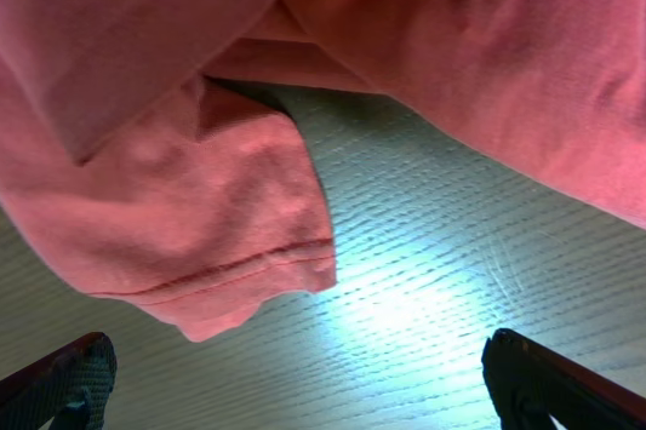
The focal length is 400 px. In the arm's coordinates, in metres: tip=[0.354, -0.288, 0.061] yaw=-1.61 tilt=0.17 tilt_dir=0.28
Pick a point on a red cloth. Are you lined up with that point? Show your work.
Red cloth: pixel (144, 170)
Where the gripper would land: (305, 255)
Error right in the picture ≈ -0.052 m
Error up in the picture ≈ 0.035 m
Picture right, in the arm's axes = (cos(yaw), sin(yaw)) = (cos(-1.61), sin(-1.61)) = (-0.039, -0.999)
Picture up, in the arm's axes = (-sin(yaw), cos(yaw)) = (0.999, -0.039)
Move = error right × picture right + error up × picture up = -0.052 × (-0.039, -0.999) + 0.035 × (0.999, -0.039) = (0.037, 0.051) m
Goal = tip + move = (0.354, -0.288) + (0.037, 0.051) = (0.391, -0.237) m
Distance to move = √(0.037² + 0.051²) = 0.063 m
Lined up (within 0.02 m)? 0.063 ≥ 0.02, so no
